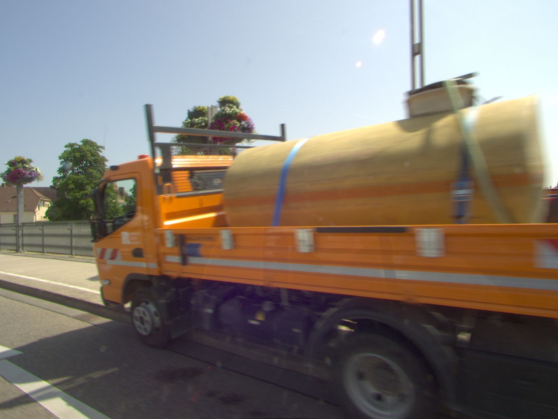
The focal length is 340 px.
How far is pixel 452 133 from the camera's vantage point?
2.35m

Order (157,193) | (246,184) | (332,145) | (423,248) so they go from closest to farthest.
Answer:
1. (423,248)
2. (332,145)
3. (246,184)
4. (157,193)

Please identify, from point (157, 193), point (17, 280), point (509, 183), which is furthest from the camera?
point (17, 280)

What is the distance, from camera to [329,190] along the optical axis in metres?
2.70

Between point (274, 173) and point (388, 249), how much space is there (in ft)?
4.30

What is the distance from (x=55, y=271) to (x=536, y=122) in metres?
10.3

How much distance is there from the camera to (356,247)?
2175 mm

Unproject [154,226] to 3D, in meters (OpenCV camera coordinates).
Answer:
(-1.34, 0.18, 3.67)

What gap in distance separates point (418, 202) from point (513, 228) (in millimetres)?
564

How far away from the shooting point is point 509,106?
7.67 feet

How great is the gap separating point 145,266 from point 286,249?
6.72 ft

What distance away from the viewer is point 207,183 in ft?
12.8

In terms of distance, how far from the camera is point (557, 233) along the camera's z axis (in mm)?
2953

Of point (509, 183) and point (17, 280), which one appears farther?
point (17, 280)

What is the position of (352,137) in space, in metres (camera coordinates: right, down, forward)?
(0.62, -0.59, 2.92)

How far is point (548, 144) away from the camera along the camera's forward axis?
7.10ft

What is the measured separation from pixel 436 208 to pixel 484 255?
58 centimetres

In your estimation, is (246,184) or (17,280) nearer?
(246,184)

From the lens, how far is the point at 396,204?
243cm

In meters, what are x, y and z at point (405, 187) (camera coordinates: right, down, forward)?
(0.87, -0.14, 2.37)

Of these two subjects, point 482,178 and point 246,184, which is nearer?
point 482,178

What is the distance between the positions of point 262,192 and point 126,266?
2.10 metres

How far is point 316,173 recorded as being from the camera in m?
2.78
